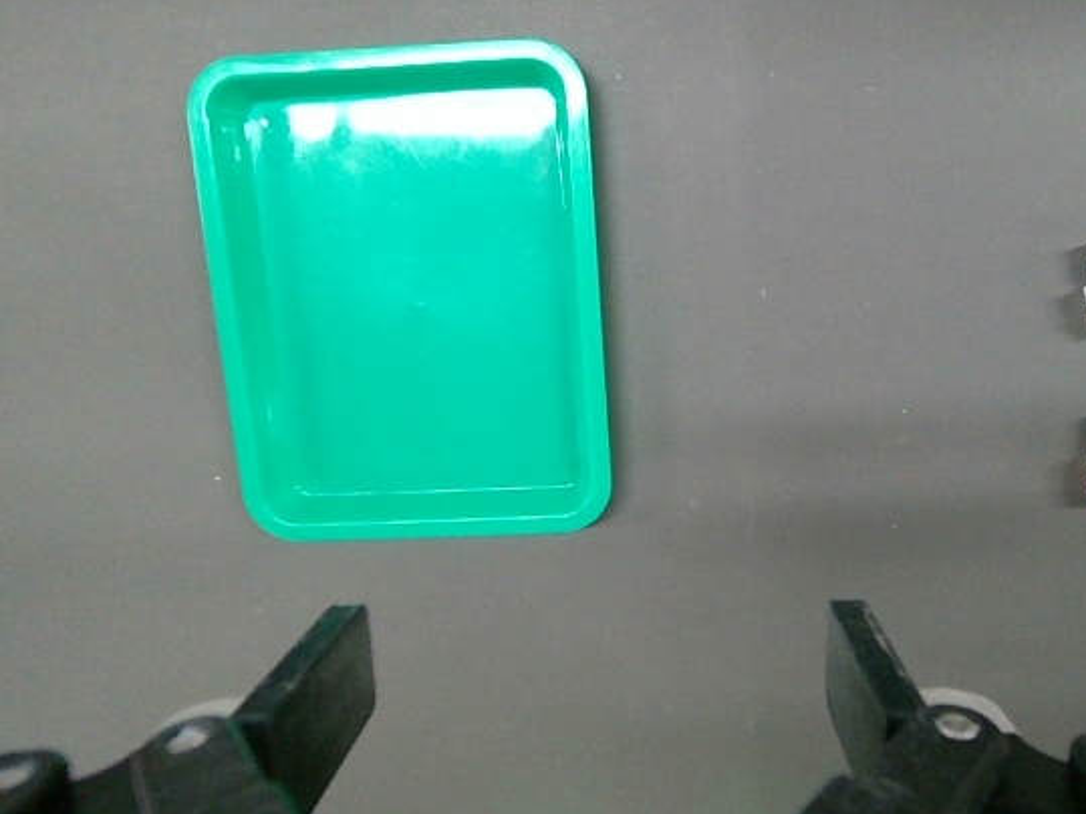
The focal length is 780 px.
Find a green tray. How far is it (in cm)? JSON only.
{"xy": [395, 200], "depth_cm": 54.1}
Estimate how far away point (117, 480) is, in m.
0.59
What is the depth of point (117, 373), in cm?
57.1
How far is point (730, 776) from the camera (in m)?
0.61
